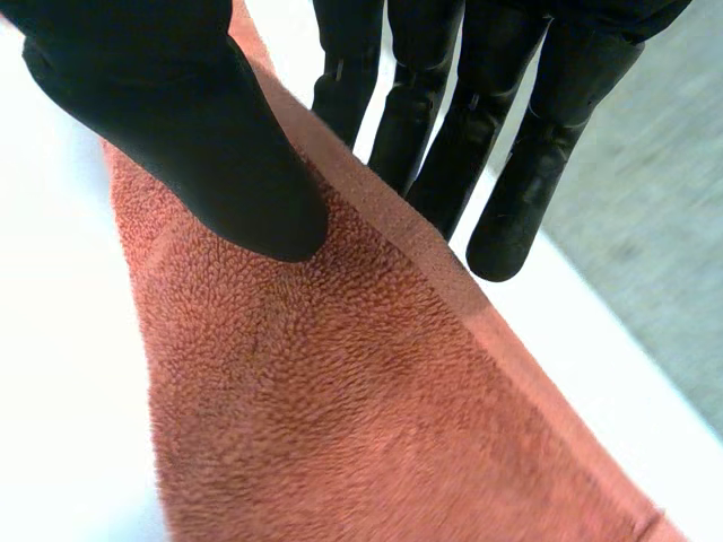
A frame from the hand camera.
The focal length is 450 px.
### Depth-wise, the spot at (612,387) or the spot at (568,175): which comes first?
the spot at (612,387)

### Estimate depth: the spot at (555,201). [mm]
about 660 millimetres

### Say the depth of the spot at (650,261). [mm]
about 585 millimetres

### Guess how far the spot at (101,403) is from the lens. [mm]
about 242 millimetres

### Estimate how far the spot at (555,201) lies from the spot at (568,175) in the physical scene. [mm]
about 42 millimetres

